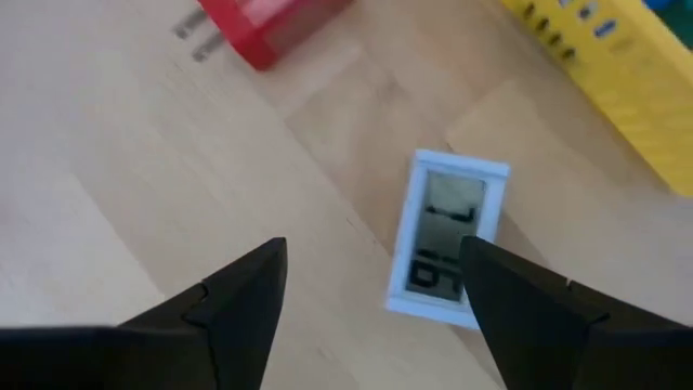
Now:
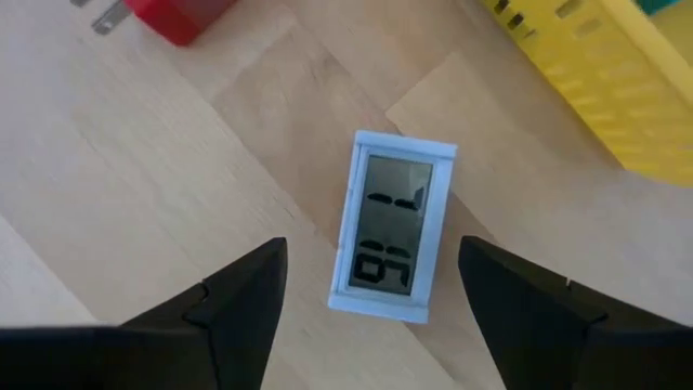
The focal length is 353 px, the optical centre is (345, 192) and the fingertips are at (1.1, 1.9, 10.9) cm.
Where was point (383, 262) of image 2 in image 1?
[437, 270]
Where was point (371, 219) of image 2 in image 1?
[428, 230]
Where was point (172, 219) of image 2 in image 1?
[244, 221]
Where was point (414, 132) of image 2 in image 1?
[469, 152]
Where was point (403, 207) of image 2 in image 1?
[457, 220]
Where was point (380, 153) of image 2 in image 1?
[438, 170]
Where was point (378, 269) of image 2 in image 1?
[432, 276]
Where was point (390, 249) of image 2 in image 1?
[445, 259]
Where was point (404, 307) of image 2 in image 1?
[453, 311]
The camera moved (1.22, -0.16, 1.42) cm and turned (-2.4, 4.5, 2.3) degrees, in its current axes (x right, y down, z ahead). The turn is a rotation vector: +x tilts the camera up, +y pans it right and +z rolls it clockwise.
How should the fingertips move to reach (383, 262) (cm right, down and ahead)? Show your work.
Same point in image 1: (437, 270)
Lens distortion: small
With the camera's turn undone = (437, 270) rotated by (2.4, -4.5, -2.3) degrees = (410, 250)
Parallax in x = 410 - 383 = 27 px
Pixels from centre = 410 - 345 = 65 px
Depth = (focal length * move right - pixels from centre * move ahead) / parallax = (353 * 1.22 - 65 * 1.42) / 27 = (430.66 - 92.3) / 27 = 338.36 / 27 = 12.5 cm
Right of the camera = (x - centre x) * depth / focal length = (383 - 345) * 12.5 / 353 = 1.3 cm
Down from the camera = (y - centre y) * depth / focal length = (262 - 192) * 12.5 / 353 = 2.5 cm
From the fingertips = (right, down, depth) - fingertips = (1.3, 2.5, 12.5) - (1.1, 1.9, 10.9) = (0.2, 0.6, 1.6) cm
Would the fingertips close on that exact spot? maybe
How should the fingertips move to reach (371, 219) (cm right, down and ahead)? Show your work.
Same point in image 1: (428, 230)
Lens distortion: small
With the camera's turn undone = (428, 230) rotated by (2.4, -4.5, -2.3) degrees = (400, 212)
Parallax in x = 400 - 371 = 29 px
Pixels from centre = 400 - 345 = 55 px
Depth = (focal length * move right - pixels from centre * move ahead) / parallax = (353 * 1.22 - 55 * 1.42) / 29 = (430.66 - 78.1) / 29 = 352.56 / 29 = 12.2 cm
Right of the camera = (x - centre x) * depth / focal length = (371 - 345) * 12.2 / 353 = 0.9 cm
Down from the camera = (y - centre y) * depth / focal length = (219 - 192) * 12.2 / 353 = 0.9 cm
From the fingertips = (right, down, depth) - fingertips = (0.9, 0.9, 12.2) - (1.1, 1.9, 10.9) = (-0.2, -1.0, 1.3) cm
Would the fingertips close on that exact spot? no
